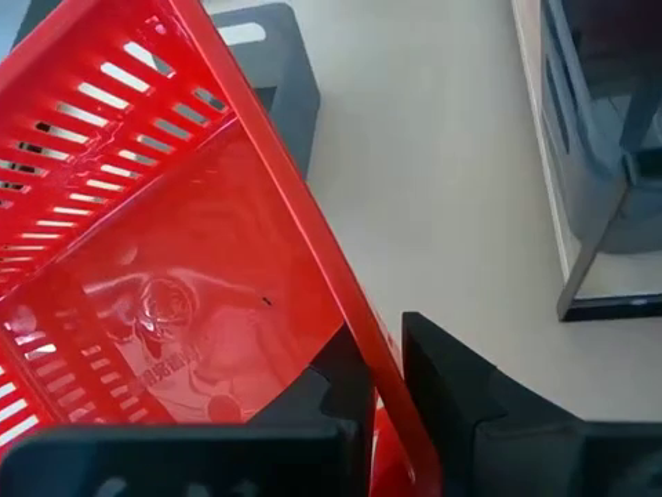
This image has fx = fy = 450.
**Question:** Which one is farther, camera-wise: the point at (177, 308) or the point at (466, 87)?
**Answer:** The point at (466, 87).

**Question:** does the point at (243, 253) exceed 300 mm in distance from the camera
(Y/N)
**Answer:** N.

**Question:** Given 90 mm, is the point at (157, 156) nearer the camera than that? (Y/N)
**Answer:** N.

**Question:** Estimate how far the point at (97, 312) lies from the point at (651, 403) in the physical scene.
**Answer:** 293 mm.

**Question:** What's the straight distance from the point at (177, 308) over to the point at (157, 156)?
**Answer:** 60 mm.

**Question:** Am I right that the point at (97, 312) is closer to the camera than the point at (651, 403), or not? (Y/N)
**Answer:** Y.

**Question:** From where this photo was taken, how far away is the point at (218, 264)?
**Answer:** 175 mm.

